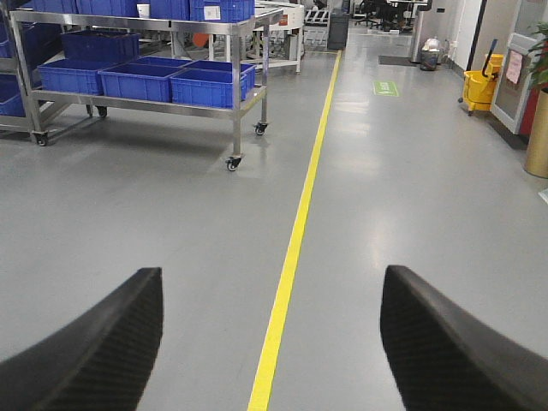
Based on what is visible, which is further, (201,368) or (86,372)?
(201,368)

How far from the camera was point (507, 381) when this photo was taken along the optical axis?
0.066 meters

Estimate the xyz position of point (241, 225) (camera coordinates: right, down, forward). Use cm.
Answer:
(-14.5, 15.4, 190.4)

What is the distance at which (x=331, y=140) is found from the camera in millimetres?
3391

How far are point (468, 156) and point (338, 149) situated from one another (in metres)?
0.989

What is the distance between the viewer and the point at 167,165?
2.449 meters

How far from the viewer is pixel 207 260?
1.634m

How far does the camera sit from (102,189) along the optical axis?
2.136 meters

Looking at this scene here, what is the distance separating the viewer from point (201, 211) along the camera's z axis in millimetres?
1980

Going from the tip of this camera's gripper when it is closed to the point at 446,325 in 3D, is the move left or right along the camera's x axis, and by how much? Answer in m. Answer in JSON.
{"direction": "right", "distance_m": 0.035}

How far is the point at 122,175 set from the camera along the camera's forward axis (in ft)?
7.580

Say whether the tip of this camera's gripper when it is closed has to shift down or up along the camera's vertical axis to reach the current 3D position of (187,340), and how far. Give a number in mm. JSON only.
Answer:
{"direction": "down", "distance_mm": 412}

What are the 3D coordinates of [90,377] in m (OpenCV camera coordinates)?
(-0.033, 0.034, 0.077)

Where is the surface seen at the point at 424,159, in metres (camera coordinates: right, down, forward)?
(1.112, -0.235, 3.119)

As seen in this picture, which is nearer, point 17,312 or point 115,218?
point 17,312

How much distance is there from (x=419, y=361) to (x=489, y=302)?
6.226 ft

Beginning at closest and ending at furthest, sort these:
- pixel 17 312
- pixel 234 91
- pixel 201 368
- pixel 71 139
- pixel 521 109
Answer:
pixel 201 368
pixel 17 312
pixel 234 91
pixel 71 139
pixel 521 109

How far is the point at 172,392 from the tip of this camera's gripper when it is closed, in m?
1.126

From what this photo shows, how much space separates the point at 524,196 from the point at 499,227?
1.683ft

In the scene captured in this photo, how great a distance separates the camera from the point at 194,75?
2527mm

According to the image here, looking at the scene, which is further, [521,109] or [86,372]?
[521,109]

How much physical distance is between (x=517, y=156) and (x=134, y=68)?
2861mm

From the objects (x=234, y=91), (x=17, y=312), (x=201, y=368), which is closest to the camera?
(x=201, y=368)

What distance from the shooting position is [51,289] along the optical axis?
1.437 metres

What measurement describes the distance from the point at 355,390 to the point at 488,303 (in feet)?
2.488

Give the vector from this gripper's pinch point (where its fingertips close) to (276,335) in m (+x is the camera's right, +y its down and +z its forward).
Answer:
(0.014, 0.490, 1.409)

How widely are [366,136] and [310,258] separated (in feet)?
6.006
